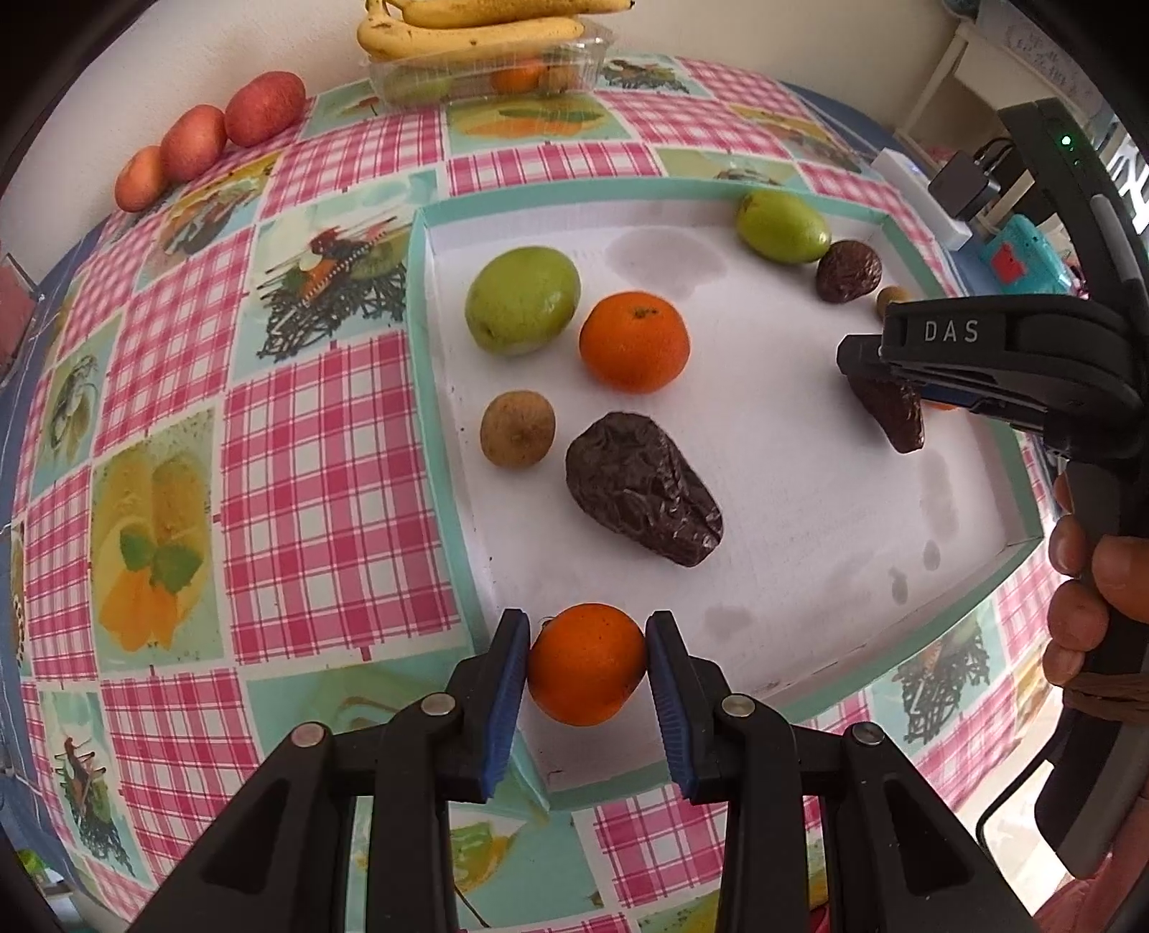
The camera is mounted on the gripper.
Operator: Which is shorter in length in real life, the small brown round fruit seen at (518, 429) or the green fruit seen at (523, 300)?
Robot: The small brown round fruit.
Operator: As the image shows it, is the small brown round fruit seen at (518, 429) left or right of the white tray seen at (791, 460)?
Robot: Left.
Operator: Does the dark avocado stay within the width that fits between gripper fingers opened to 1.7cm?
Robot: Nope.
